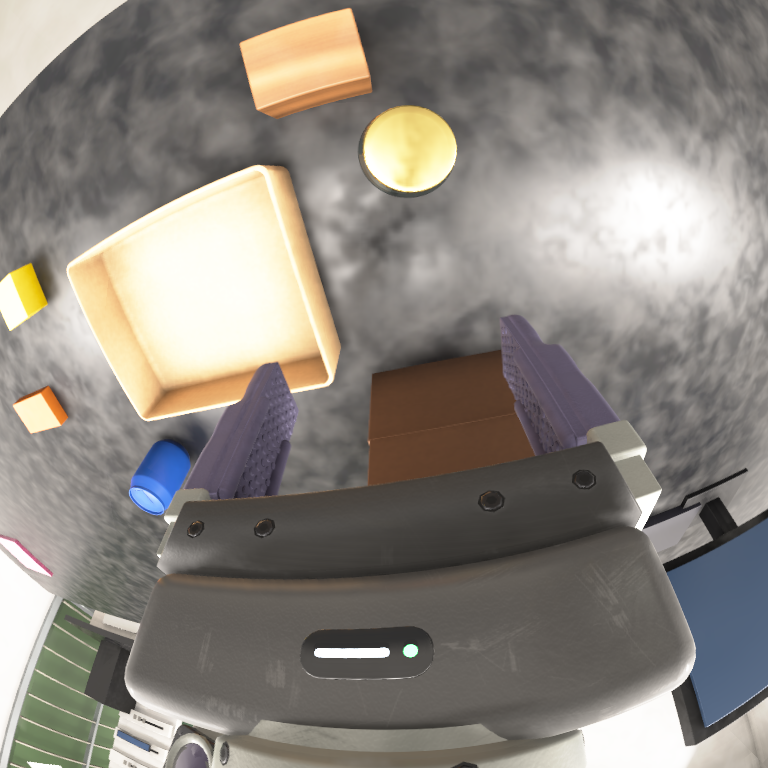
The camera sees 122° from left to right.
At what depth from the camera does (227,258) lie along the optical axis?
28.5 centimetres

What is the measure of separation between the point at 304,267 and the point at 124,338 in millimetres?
217

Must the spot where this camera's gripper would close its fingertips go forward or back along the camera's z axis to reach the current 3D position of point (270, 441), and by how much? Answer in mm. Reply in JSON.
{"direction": "back", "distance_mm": 23}

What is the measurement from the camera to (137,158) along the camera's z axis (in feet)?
0.753

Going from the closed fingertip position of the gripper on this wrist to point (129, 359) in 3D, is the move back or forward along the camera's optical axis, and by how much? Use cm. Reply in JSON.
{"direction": "forward", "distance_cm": 15.4}

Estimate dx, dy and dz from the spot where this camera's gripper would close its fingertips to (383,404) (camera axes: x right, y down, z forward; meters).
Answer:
(-0.004, 0.025, 0.153)

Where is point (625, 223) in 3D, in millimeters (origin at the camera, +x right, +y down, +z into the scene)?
(229, -152, 263)

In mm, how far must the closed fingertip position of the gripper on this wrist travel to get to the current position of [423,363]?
199

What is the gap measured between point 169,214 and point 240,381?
17.3cm

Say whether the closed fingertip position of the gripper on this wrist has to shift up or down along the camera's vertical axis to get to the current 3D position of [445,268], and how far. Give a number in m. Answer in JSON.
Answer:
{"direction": "up", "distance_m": 0.093}

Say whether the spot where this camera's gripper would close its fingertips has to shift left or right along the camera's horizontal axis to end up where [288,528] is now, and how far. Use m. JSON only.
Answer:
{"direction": "left", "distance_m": 0.022}

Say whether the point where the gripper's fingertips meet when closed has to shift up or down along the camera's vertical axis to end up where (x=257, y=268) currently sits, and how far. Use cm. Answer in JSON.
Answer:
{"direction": "up", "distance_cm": 9.4}

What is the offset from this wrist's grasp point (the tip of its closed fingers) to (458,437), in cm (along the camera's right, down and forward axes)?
(4.9, 4.5, 9.6)

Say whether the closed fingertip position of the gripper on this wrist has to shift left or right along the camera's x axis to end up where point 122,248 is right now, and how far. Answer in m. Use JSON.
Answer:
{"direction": "left", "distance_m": 0.261}

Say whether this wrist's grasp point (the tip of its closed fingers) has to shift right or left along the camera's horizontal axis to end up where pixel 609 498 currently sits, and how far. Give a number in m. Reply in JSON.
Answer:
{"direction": "right", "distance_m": 0.035}

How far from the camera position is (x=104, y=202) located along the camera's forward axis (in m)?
0.248

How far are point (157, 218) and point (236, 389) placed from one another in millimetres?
173

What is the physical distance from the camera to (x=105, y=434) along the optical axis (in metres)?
0.411

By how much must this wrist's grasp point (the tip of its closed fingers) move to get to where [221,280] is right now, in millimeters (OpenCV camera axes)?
(-152, -87, 143)

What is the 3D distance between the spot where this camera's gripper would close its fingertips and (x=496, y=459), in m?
0.114
